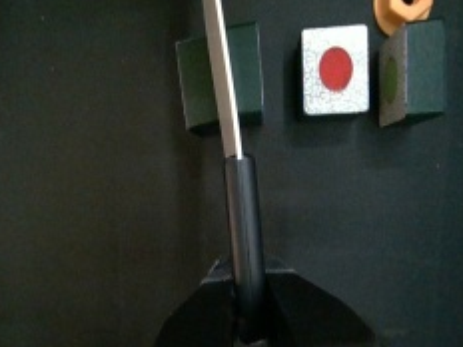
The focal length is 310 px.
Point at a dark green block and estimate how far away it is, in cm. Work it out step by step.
Location: (412, 62)
Edges: (380, 72), (444, 72)
Size in pixels = 444 - 380 = 64 px
Physical size ≈ 3.2 cm
Distance = focal length · physical size / size in pixels = 310 · 3.2 / 64 = 15.5 cm
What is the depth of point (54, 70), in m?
0.20
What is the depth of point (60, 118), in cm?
19.8
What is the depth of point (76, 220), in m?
0.20
